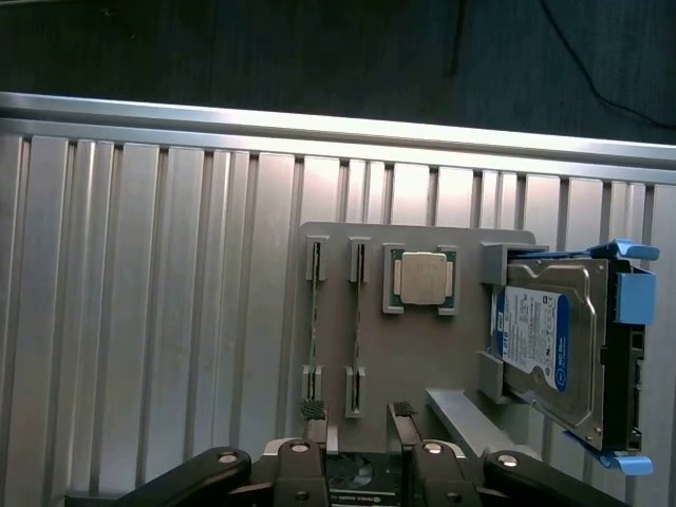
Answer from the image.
Which is nearer in depth, the blue-labelled hard drive at 549,349 or the square silver processor at 423,280? -> blue-labelled hard drive
Of the point at 483,448 and the point at 504,257, which is a longer way from the camera? -> point at 504,257
please estimate depth for the point at 68,221
Use inches. Number only. -> 14.1
Okay, the point at 636,374 versus the point at 382,250: which one's closer to the camera? -> point at 636,374
Please determine how far apart the blue-labelled hard drive at 549,349 and the square silver processor at 423,280 are. Use inches. Number only. -> 4.4
How far away from the viewer does the point at 154,133 sit, in inches? Number only. -> 14.2
Report the depth value at the point at 334,216. Use inches. Number only. -> 14.4
